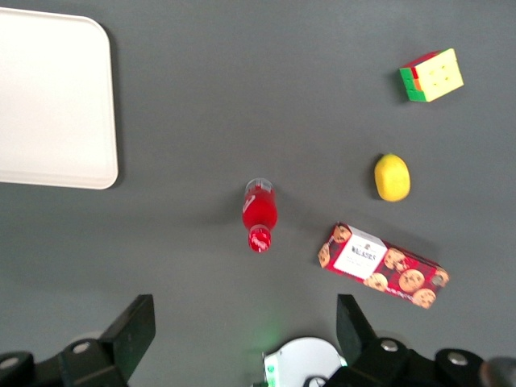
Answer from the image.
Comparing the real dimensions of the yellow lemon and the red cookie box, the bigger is the red cookie box.
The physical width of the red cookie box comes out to 90mm.
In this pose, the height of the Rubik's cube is 55mm.
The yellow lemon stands 48mm high.
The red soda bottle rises 182mm from the tabletop.
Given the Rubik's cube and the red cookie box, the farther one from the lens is the red cookie box.
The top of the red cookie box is 42mm above the tabletop.
